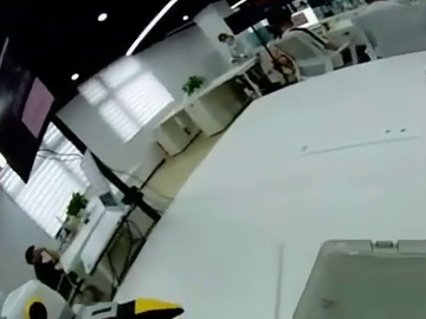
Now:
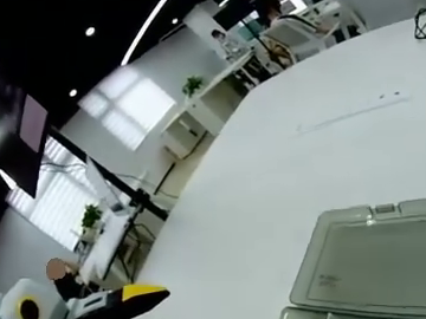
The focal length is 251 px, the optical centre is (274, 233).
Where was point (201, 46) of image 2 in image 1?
[208, 46]
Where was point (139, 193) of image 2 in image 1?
[132, 190]
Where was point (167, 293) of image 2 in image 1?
[181, 311]
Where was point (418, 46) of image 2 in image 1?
out of view
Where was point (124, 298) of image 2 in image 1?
[137, 311]
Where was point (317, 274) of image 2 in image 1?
[318, 297]
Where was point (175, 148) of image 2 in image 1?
[166, 144]
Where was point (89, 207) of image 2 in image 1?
[75, 195]
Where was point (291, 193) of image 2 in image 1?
[293, 214]
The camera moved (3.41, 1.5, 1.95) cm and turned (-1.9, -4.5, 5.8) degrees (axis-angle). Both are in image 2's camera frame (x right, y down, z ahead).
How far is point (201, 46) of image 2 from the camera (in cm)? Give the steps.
Match in image 1: (208, 46)
Lens distortion: too large to triangulate
Estimated depth ≈ 500.5 cm
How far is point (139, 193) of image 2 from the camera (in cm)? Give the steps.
Match in image 1: (132, 190)
Lens distortion: too large to triangulate
Estimated depth ≈ 86.8 cm
